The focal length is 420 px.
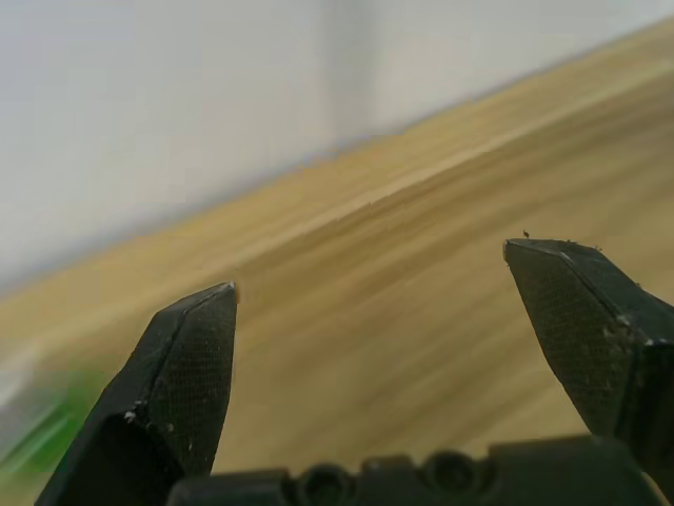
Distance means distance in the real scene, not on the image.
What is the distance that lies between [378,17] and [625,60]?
0.217 m

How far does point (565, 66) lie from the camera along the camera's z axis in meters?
0.309

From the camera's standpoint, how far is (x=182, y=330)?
0.074 meters

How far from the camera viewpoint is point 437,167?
0.249 m

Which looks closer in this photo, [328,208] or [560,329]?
[560,329]

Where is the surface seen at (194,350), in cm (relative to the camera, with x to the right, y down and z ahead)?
(-2.7, 1.8, 7.5)

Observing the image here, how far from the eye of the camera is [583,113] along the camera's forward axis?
0.284 meters

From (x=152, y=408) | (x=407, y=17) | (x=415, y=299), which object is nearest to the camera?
(x=152, y=408)

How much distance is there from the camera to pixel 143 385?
0.206ft

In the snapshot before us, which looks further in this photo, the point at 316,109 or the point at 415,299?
the point at 316,109

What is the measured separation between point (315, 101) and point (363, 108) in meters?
0.035

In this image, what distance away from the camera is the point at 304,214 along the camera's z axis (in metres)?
0.239

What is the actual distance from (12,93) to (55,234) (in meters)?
0.083

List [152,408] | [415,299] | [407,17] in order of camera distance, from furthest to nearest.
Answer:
[407,17] → [415,299] → [152,408]

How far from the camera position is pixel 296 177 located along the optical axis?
0.260 metres

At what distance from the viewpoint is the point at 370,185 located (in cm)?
24.1

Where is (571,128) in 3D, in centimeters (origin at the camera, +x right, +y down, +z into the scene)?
(15.3, -8.3, 27.2)

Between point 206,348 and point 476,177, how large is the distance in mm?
201

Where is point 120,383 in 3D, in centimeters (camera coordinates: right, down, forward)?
(-3.5, 2.1, 6.6)

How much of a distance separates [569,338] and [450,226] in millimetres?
140

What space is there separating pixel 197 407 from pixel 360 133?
0.236m

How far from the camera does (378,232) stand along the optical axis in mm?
218

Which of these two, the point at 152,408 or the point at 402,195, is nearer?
the point at 152,408
